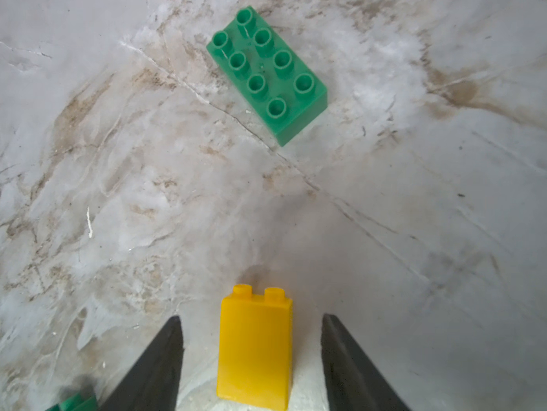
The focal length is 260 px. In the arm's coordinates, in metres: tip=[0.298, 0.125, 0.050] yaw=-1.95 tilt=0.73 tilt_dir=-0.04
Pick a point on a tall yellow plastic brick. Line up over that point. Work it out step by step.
Tall yellow plastic brick: at (255, 368)
Spot straight below the gripper: (269, 314)
Error right in the picture ≈ -0.007 m
Error up in the picture ≈ -0.021 m
Picture right, in the arm's axes = (cos(yaw), sin(yaw)) = (cos(-1.95), sin(-1.95)) = (-0.370, -0.929)
Picture up, in the arm's axes = (-sin(yaw), cos(yaw)) = (0.929, -0.370)
Move = error right · picture right + error up · picture up = -0.007 · (-0.370, -0.929) + (-0.021) · (0.929, -0.370) = (-0.017, 0.014) m
Target = tip + move = (0.298, 0.125) + (-0.017, 0.014) = (0.281, 0.139) m
Distance to move = √((-0.017)² + 0.014²) = 0.022 m
Lined up before the move (within 0.02 m)? 0.022 ≥ 0.02, so no
